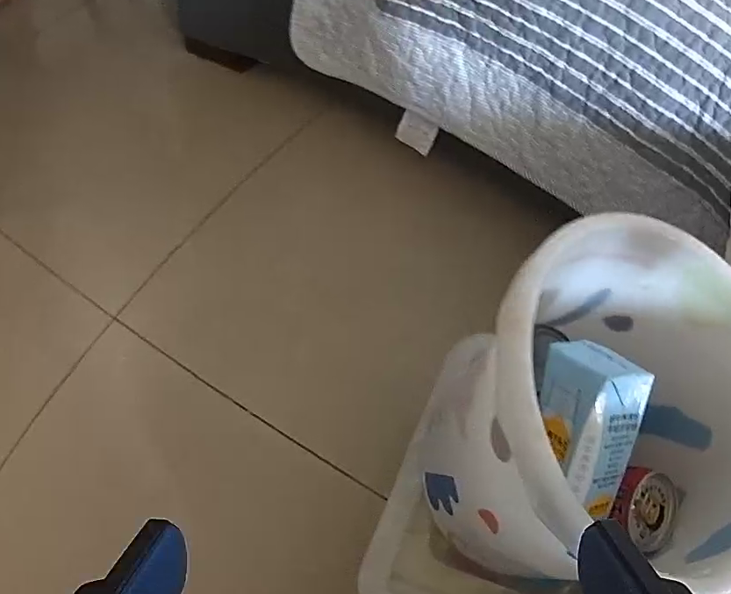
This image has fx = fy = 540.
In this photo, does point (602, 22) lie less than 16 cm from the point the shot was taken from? no
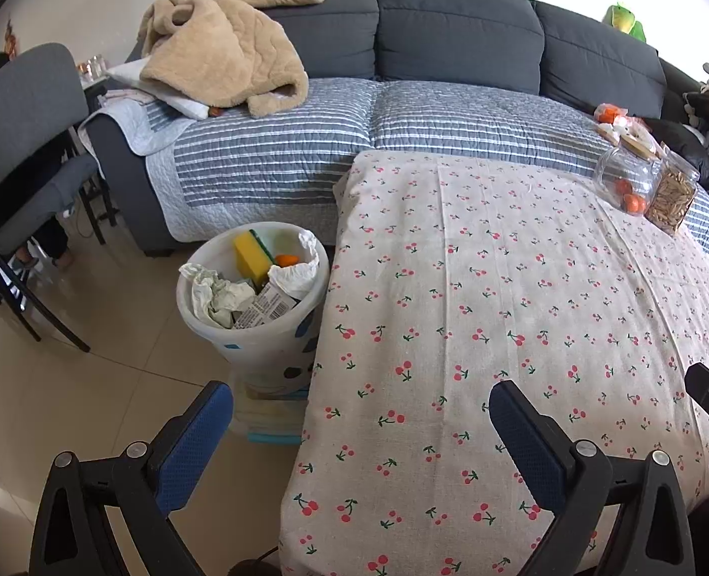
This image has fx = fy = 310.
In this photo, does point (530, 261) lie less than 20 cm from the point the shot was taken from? no
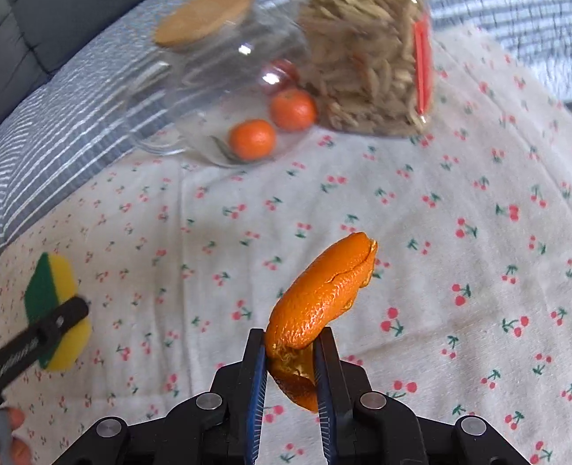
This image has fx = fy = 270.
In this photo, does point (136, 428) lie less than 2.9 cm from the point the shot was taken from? no
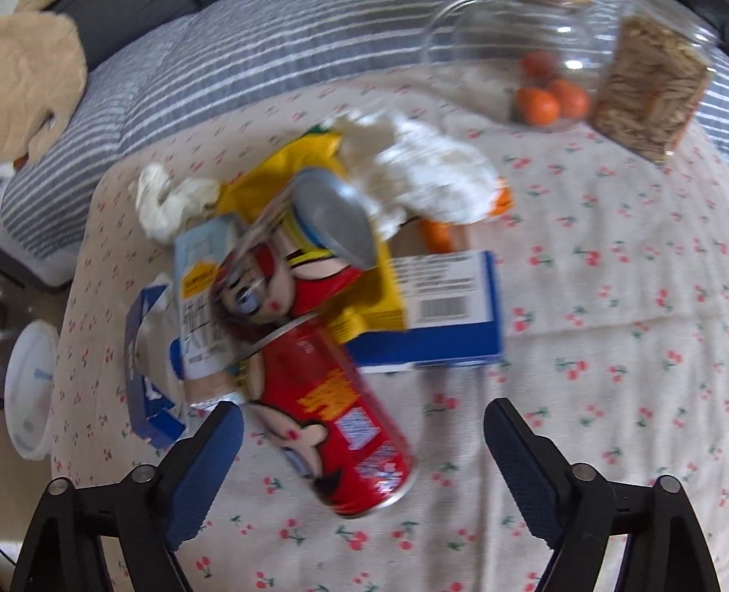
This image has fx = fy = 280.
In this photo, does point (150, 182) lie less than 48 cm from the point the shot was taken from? yes
